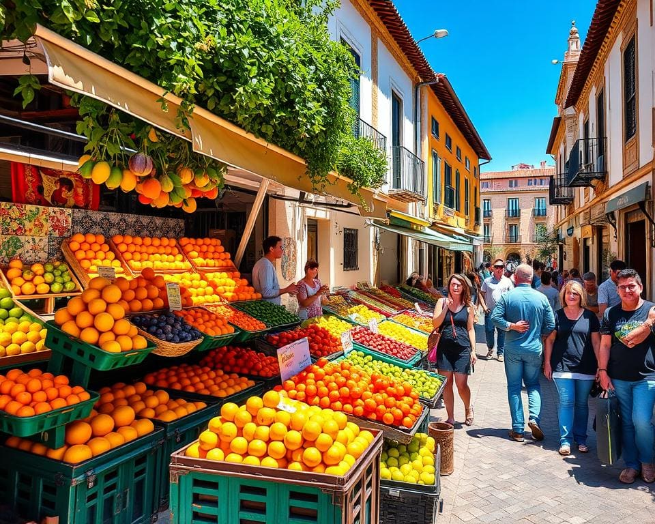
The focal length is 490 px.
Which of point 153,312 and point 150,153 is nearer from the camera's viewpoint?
point 150,153

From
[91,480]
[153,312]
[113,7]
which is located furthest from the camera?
[153,312]

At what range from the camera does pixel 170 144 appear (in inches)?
130

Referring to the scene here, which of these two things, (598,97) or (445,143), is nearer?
(598,97)

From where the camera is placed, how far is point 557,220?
124ft

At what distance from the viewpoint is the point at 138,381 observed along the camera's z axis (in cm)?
441

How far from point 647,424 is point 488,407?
2.76 m

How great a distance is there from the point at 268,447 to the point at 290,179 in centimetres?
241

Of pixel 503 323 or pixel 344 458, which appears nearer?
pixel 344 458

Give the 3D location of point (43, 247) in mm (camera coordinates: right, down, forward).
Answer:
(-2831, -146, 4848)

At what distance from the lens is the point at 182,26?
2619mm

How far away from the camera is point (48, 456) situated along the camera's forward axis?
303 cm

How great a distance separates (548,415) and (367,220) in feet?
17.8

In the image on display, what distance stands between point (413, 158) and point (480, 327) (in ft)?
19.6

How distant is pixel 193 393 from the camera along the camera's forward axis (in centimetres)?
430

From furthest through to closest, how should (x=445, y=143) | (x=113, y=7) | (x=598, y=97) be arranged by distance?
1. (x=445, y=143)
2. (x=598, y=97)
3. (x=113, y=7)

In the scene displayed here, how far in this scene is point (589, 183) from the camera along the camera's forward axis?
15.6 m

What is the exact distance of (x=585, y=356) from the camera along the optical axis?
5.17 meters

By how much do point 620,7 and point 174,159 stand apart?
11785 millimetres

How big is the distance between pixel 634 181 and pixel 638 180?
365 mm

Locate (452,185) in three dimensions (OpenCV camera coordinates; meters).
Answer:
(5.97, -3.66, 23.19)

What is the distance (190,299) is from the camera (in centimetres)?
511

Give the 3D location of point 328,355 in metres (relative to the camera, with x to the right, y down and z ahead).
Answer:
(0.01, 1.05, 5.50)
